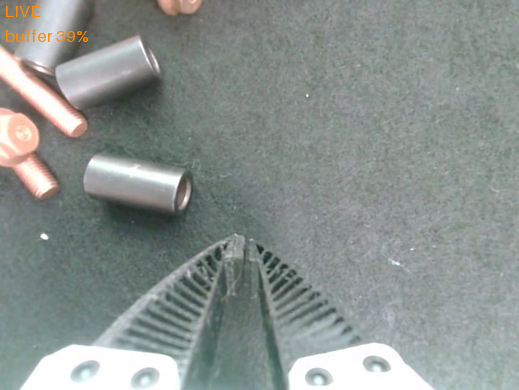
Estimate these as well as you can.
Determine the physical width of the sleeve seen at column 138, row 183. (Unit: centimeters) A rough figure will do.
2
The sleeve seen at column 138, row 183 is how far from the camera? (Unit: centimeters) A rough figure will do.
13
